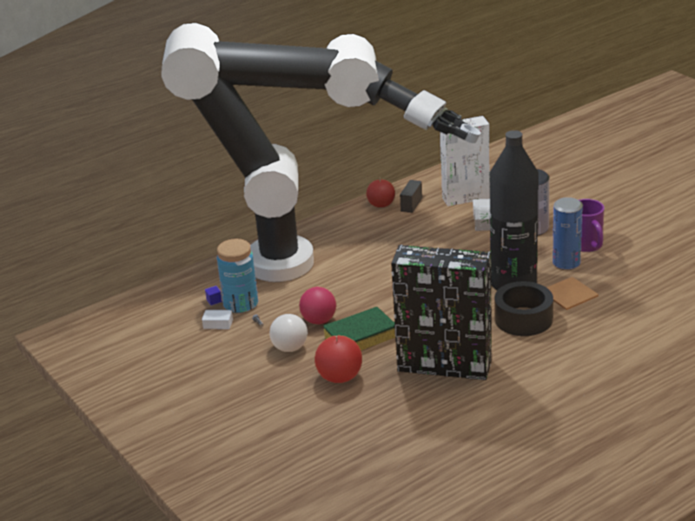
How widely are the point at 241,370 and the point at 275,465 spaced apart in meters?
0.268

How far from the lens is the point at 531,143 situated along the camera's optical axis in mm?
2965

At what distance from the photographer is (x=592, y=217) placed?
2.522m

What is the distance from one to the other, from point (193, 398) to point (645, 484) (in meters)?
0.765

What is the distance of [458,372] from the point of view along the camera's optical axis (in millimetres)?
2245

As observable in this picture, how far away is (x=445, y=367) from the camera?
88.46 inches

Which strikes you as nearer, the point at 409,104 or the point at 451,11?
the point at 409,104

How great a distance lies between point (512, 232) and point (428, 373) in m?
0.317

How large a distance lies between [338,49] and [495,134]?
2101mm

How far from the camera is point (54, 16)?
5577 millimetres

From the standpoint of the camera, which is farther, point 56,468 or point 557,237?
point 56,468

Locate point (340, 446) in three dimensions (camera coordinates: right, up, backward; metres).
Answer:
(-0.012, -0.299, -2.119)

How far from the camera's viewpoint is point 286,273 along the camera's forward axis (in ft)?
8.311

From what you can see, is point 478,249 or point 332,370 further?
point 478,249

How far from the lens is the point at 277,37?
17.597 ft

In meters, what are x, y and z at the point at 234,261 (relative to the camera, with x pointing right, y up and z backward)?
(-0.206, -0.002, -2.400)

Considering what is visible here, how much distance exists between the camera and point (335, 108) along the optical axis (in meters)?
4.765
